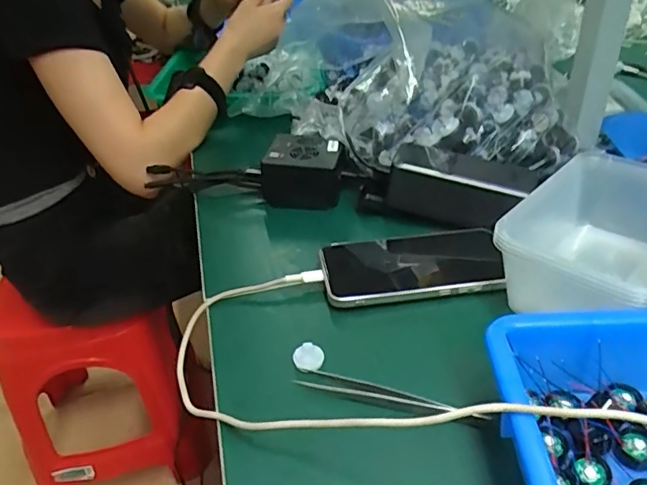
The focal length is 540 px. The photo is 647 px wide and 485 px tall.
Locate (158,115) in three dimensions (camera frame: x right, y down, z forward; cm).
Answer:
(-19.9, -15.3, 65.7)

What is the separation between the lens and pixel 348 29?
2.433ft

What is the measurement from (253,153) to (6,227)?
1.240 ft

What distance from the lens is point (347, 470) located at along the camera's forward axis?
1.023 ft

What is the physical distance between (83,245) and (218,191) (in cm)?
27.0

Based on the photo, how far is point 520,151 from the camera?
554 millimetres

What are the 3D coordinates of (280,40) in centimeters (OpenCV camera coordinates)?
(-5.6, -26.7, 71.8)

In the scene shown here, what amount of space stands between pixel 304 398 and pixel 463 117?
324mm

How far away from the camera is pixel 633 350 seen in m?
0.33

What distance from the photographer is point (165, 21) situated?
3.024 ft

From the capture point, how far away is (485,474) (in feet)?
1.00

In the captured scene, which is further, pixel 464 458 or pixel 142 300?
pixel 142 300

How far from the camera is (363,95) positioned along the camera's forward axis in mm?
589

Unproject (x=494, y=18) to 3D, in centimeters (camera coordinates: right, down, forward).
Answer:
(21.8, -28.6, 69.1)

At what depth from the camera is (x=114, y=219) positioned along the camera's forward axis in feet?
2.30

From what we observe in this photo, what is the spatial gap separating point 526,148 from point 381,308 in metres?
0.25

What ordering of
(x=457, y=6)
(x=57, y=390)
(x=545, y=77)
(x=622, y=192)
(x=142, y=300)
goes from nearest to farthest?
(x=622, y=192) < (x=545, y=77) < (x=457, y=6) < (x=142, y=300) < (x=57, y=390)

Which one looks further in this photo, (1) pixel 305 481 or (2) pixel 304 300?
(2) pixel 304 300

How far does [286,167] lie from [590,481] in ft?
1.23

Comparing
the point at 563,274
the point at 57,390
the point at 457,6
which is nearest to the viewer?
the point at 563,274

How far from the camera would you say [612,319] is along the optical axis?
0.32 metres

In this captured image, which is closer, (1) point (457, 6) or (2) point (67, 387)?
(1) point (457, 6)

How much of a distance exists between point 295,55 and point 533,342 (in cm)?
54.3
